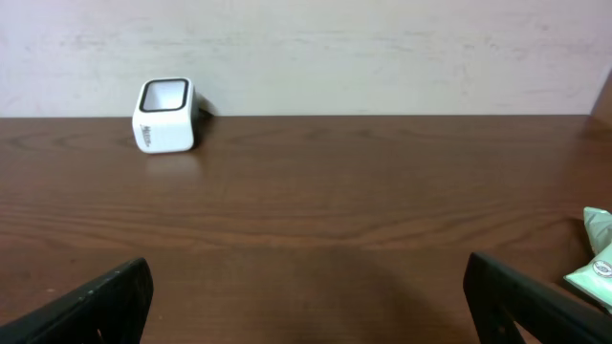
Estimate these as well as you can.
### The pale green packet at (589, 278): how far in front of the fingers, along the direction the hand points (inches)? Just the number.
5.3

### Is the pale green packet at (589, 278) leftwards compared to the claw?
No

